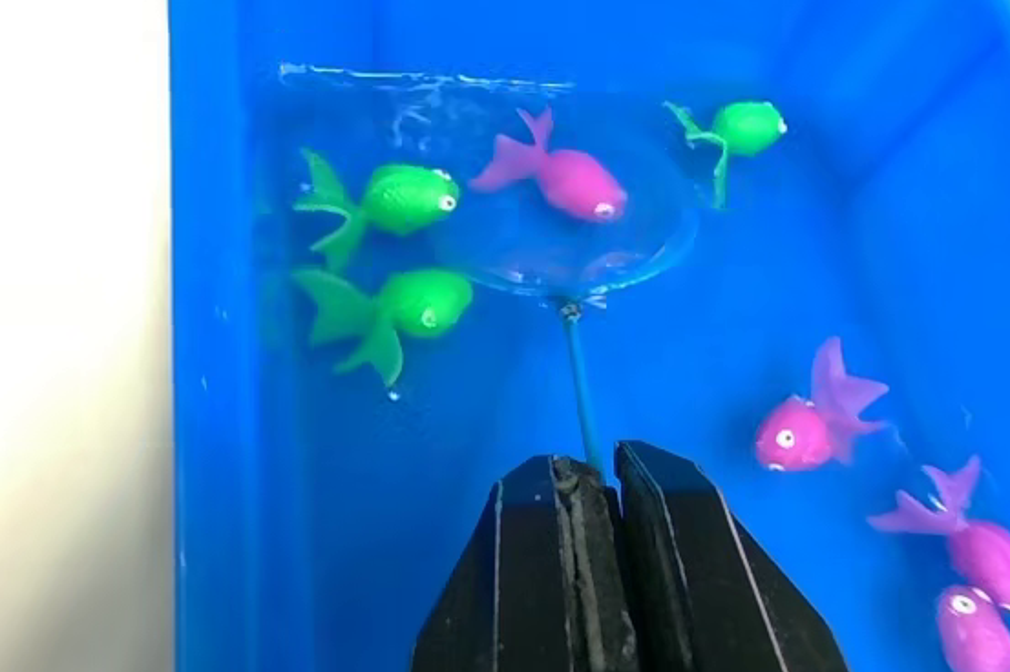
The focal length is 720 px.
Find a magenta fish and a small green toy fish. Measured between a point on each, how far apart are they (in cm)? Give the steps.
Magenta fish: pixel (988, 557), depth ≈ 17.0 cm
Small green toy fish: pixel (408, 198), depth ≈ 16.5 cm
Offset in the image plane ≈ 16.2 cm
Depth offset = 17.0 - 16.5 = 0.5 cm
Total distance = √(offset in the image plane² + depth offset²) = √(16.2² + 0.5²) = 16.2 cm
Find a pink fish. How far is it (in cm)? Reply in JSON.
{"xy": [578, 185], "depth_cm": 17.9}
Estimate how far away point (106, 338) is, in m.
0.161
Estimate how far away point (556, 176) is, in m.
0.180
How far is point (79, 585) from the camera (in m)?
0.142
